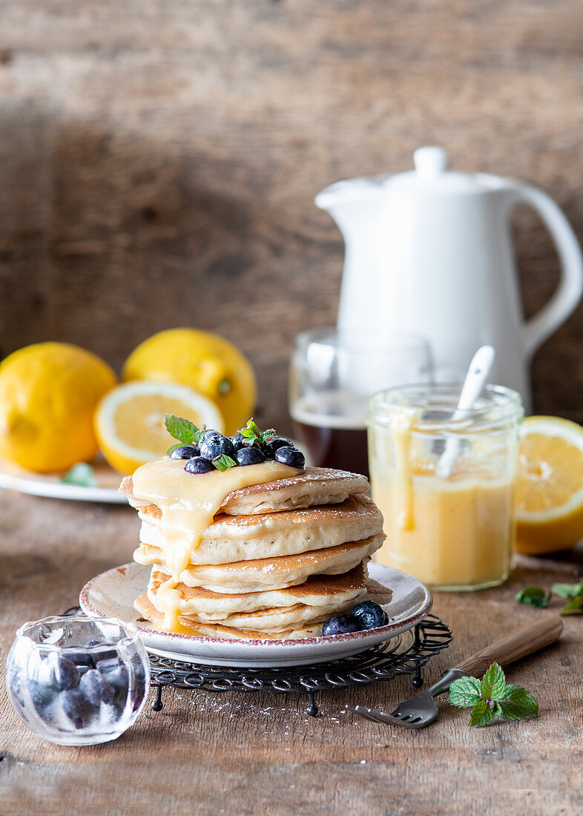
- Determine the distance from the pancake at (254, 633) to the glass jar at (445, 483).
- 0.181 m.
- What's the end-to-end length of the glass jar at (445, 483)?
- 0.108 m.
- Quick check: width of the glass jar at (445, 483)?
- 0.075 m.
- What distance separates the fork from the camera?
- 0.593 m.
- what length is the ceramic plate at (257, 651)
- 0.140 m.
